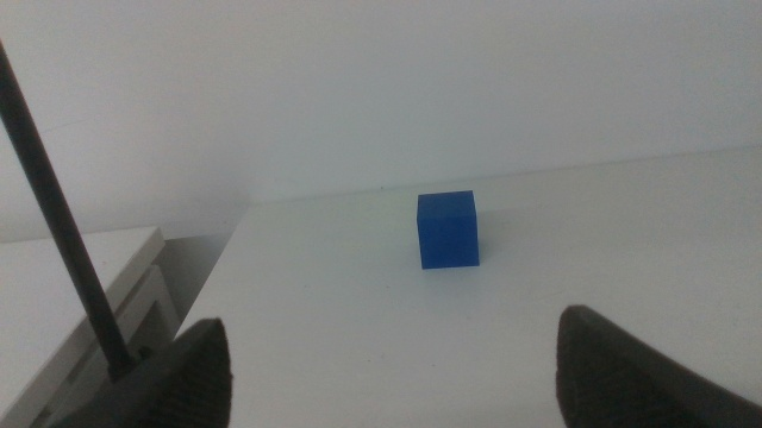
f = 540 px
I need to center on the blue cube. Shift left or right?
Answer:
Right
Along the direction of approach, how far does the blue cube lie ahead of the tips? Say it as you would aloud.
Answer:
Thirty-two centimetres
fingers to the thin dark rod how far
Say it as you would aloud.
Answer:
Thirty-nine centimetres
